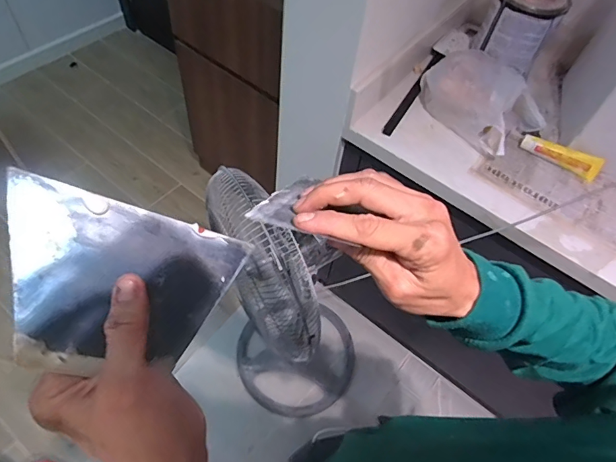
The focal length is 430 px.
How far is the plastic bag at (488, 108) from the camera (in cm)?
99.0
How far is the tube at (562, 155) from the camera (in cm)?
93.6
